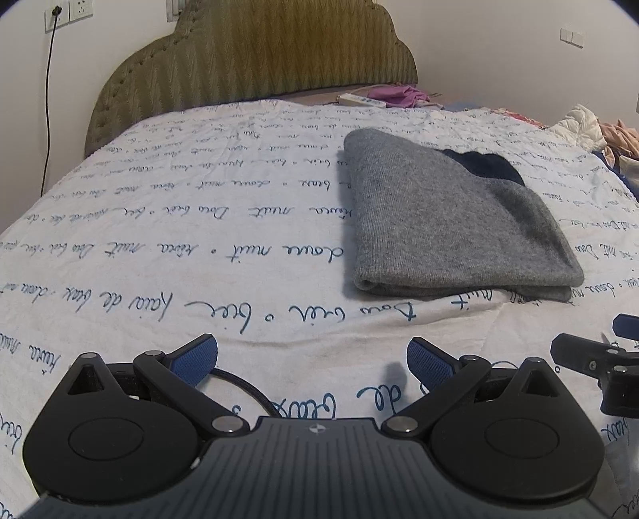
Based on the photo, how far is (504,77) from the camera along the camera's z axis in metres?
1.45

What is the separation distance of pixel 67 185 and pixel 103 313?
38.6 centimetres

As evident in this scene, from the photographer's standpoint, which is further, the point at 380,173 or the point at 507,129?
the point at 507,129

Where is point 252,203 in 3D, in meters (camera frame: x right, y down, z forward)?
(-0.068, -0.069, 0.310)

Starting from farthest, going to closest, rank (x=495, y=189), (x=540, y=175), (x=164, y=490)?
(x=540, y=175)
(x=495, y=189)
(x=164, y=490)

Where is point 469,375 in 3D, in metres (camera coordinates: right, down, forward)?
(0.047, 0.033, 0.079)

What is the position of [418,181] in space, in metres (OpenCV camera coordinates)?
(0.096, -0.080, 0.260)

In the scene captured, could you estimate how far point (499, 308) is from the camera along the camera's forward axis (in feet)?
0.63

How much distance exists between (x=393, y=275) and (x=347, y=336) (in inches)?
1.99

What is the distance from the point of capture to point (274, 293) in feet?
0.68

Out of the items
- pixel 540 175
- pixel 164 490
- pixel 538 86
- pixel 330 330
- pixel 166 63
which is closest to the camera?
pixel 164 490

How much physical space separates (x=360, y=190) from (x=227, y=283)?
0.14 m

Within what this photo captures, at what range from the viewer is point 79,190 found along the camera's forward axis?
36.0 cm

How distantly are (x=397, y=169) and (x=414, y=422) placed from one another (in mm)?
247

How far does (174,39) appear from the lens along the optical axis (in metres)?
0.71

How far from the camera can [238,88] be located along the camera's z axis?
3.288 ft

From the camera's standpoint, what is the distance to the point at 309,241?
25.5cm

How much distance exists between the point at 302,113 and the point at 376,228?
551mm

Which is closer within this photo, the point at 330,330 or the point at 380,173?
the point at 330,330

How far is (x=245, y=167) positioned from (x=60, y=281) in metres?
0.28

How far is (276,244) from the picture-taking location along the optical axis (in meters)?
0.25

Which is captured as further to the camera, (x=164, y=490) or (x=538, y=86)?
(x=538, y=86)

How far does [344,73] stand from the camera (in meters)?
1.36
